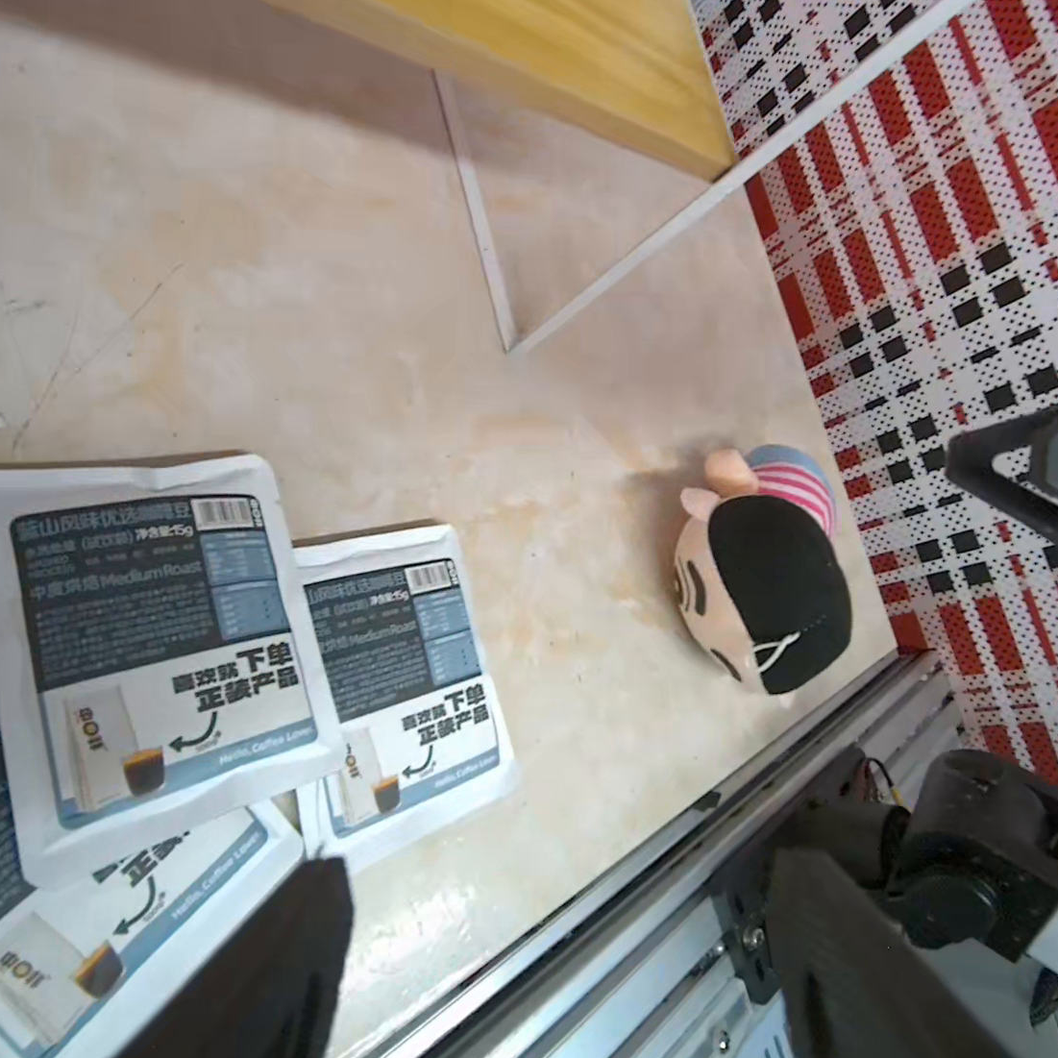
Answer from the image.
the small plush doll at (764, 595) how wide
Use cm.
The small plush doll at (764, 595): about 9.0 cm.

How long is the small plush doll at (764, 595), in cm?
Around 14.7 cm long.

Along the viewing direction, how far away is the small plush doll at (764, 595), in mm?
It's about 359 mm away.

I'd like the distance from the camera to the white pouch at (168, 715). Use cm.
Maybe 21.9 cm.

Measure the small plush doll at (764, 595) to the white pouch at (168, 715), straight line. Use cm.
It comes to 28.4 cm.

